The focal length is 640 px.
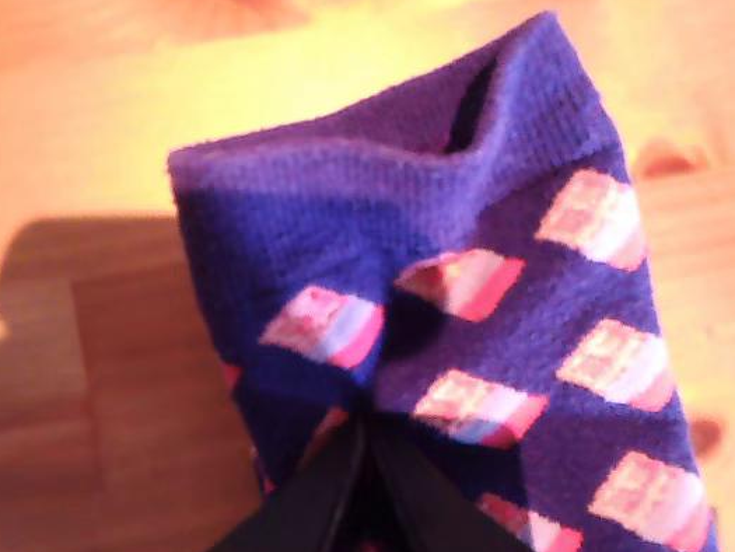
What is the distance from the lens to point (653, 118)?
14.9 cm

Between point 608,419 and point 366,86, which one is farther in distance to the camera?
point 366,86

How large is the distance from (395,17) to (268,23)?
1.12 inches

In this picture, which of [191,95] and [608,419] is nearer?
[608,419]

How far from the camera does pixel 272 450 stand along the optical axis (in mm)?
112

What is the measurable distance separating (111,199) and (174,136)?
0.063 ft

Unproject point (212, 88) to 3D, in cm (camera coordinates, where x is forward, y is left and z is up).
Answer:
(14.2, 3.4, 4.1)

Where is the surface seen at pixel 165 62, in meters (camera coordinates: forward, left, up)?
(0.141, 0.044, 0.047)

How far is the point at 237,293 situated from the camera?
10.5cm

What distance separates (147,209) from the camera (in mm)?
138

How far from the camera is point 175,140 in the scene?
14.0 cm

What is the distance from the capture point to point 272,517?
3.47 inches

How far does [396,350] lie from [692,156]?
0.086 m

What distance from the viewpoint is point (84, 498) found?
132 mm

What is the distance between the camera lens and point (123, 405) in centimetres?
13.4

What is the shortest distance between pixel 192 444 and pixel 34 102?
3.20 inches
